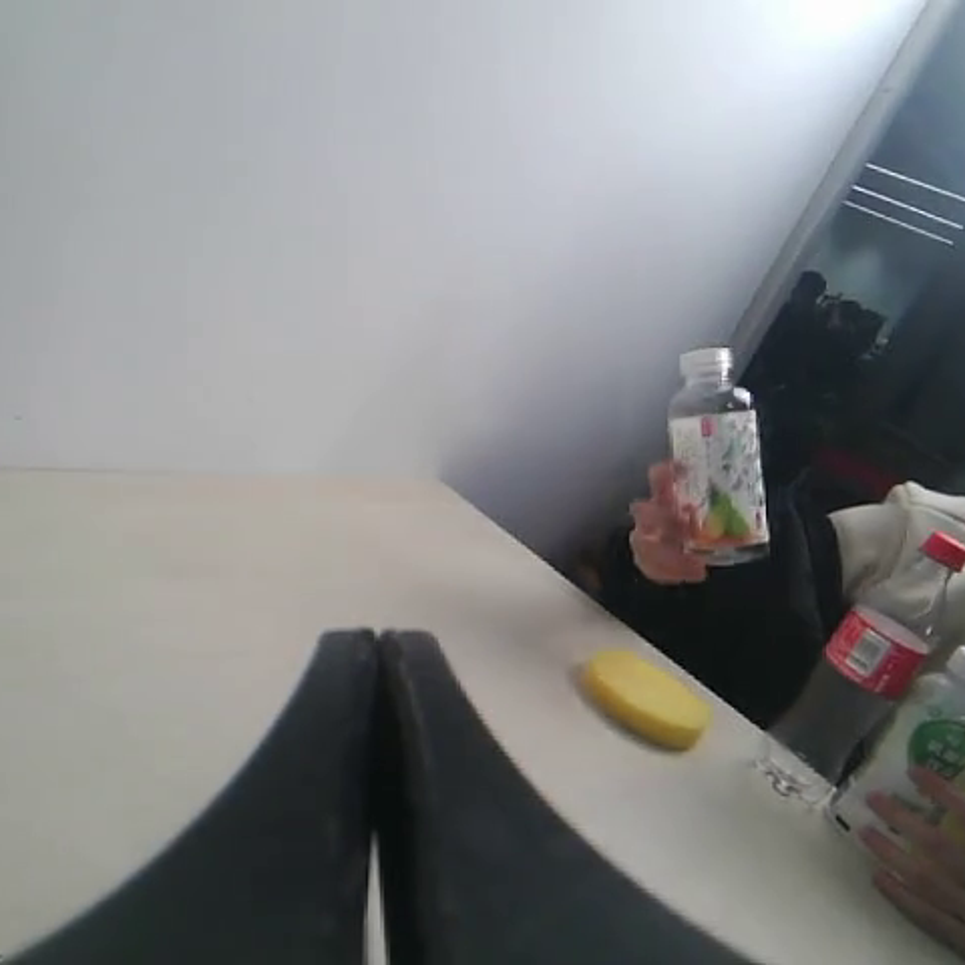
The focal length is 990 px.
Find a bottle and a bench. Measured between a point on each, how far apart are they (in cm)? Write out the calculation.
Bottle: at (716, 471), depth ≈ 74.6 cm
Bench: at (39, 622), depth ≈ 60.8 cm
Difference in the image plane ≈ 47.0 cm
Depth difference = 74.6 − 60.8 = 13.8 cm
Straight-line distance = √(difference in the image plane² + depth difference²) = √(47.0² + 13.8²) = 49.0 cm
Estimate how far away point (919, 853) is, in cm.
69.4
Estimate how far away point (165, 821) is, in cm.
50.4
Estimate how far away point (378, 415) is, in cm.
101.6
